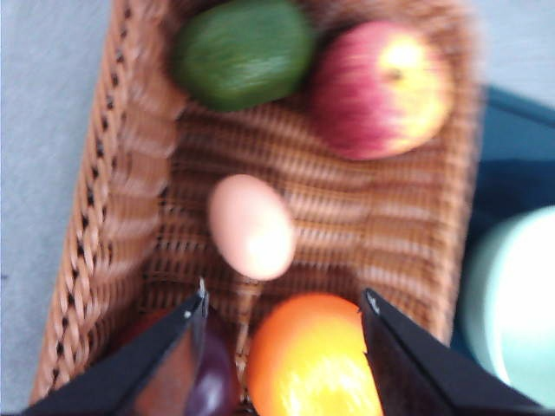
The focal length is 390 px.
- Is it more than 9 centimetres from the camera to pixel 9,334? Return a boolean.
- true
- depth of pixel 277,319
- 21.3 centimetres
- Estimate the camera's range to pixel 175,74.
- 20.3 centimetres
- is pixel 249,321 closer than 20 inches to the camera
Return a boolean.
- true
